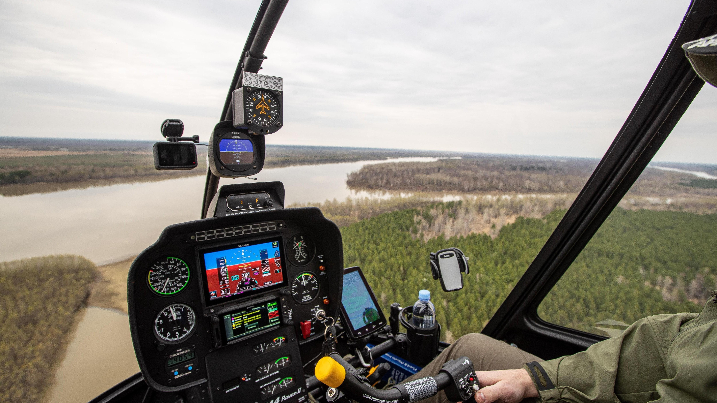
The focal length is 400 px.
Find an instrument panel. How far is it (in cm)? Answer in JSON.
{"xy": [235, 304], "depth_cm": 75.7}
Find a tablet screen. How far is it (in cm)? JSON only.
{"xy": [360, 305], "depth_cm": 94.7}
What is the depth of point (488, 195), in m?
1.064
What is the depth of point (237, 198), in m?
0.715
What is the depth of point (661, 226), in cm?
83.8
